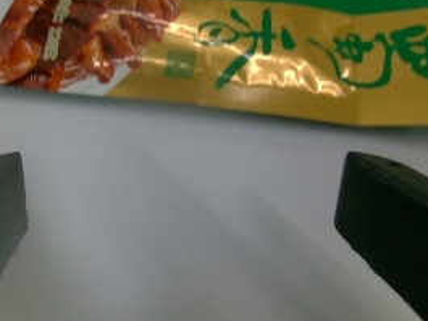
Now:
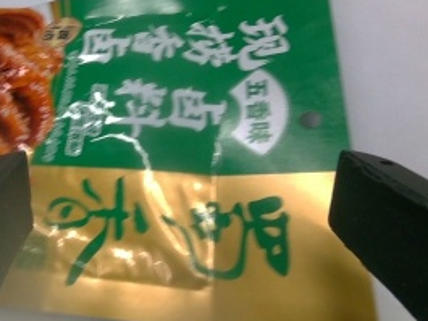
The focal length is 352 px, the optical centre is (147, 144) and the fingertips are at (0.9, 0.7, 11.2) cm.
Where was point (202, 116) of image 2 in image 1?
out of view
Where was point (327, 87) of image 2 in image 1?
out of view
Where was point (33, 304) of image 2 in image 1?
[187, 99]
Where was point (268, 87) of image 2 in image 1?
out of view
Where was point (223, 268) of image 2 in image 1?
[368, 81]
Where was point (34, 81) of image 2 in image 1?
out of view
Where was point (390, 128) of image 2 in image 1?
out of view
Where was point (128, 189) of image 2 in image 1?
[274, 17]
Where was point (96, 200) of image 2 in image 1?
[244, 24]
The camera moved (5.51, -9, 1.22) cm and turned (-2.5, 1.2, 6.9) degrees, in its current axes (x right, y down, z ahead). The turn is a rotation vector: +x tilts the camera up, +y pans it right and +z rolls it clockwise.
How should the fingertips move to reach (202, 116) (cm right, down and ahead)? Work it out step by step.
Same point in image 1: out of view, so can't triangulate
Depth by eye ≈ 15.4 cm
Right of the camera = (x - centre x) × depth / focal length = (202 - 147) × 15.4 / 352 = 2.4 cm
Down from the camera = (y - centre y) × depth / focal length = (116 - 144) × 15.4 / 352 = -1.2 cm
From the fingertips = (right, down, depth) - fingertips = (2.4, -1.2, 15.4) - (0.9, 0.7, 11.2) = (1.5, -1.9, 4.2) cm
Between the fingers? no
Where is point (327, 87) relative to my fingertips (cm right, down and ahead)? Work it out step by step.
Same point in image 1: out of view, so can't triangulate
Depth by eye ≈ 14.4 cm
Right of the camera = (x - centre x) × depth / focal length = (327 - 147) × 14.4 / 352 = 7.4 cm
Down from the camera = (y - centre y) × depth / focal length = (87 - 144) × 14.4 / 352 = -2.3 cm
From the fingertips = (right, down, depth) - fingertips = (7.4, -2.3, 14.4) - (0.9, 0.7, 11.2) = (6.5, -3.0, 3.2) cm
Between the fingers? no
